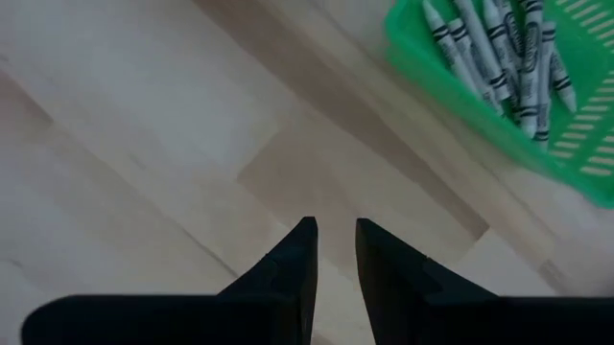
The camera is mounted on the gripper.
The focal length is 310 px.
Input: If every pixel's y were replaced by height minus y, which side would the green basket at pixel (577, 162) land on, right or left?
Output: Right
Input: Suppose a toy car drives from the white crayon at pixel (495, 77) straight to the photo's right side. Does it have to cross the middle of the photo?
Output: No
